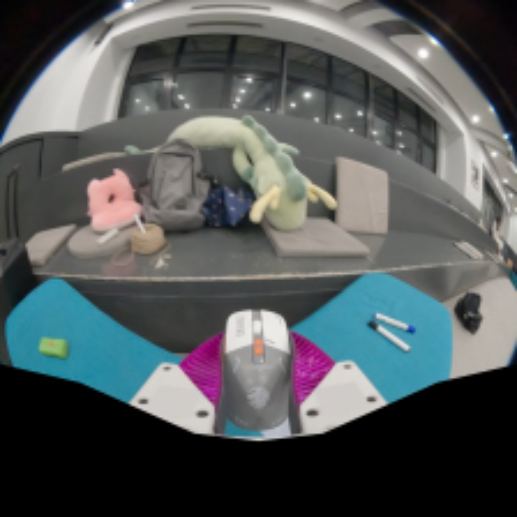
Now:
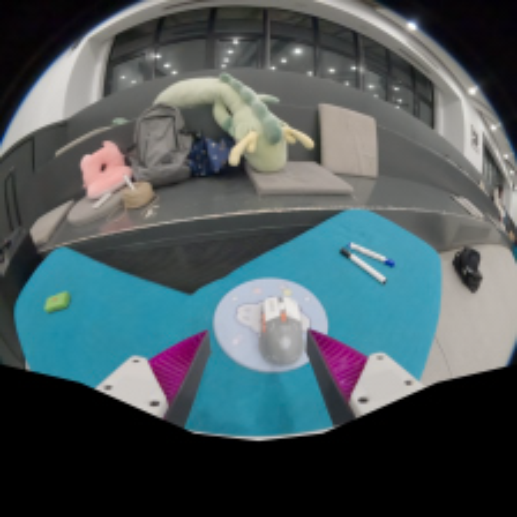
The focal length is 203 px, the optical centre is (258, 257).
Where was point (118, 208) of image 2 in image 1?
[125, 250]
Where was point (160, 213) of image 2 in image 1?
[172, 265]
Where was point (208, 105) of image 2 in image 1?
[228, 149]
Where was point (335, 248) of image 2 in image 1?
[363, 319]
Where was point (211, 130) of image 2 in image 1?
[228, 177]
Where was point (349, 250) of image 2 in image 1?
[376, 321]
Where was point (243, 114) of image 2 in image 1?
[266, 165]
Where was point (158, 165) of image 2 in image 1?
[171, 208]
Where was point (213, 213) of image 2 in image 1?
[233, 274]
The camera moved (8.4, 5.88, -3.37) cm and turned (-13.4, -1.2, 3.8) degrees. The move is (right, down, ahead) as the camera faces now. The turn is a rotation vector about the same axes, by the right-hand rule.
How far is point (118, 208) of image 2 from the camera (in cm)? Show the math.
Match in image 1: (125, 250)
Lens distortion: too large to triangulate
Estimated depth ≈ 72.0 cm
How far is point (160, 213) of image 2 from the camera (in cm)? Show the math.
Match in image 1: (172, 265)
Lens distortion: too large to triangulate
Estimated depth ≈ 66.8 cm
